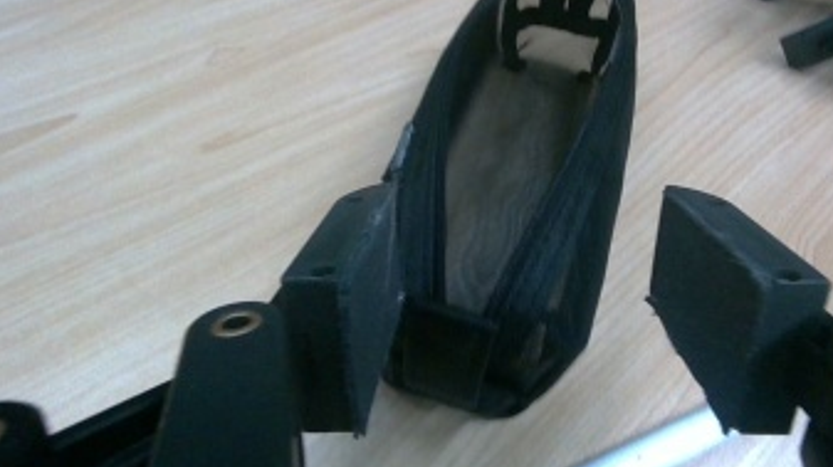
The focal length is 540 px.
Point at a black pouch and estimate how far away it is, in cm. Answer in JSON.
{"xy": [507, 166], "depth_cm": 25.1}
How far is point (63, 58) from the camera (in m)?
0.266
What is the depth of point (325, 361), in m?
0.074
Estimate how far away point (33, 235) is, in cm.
20.4
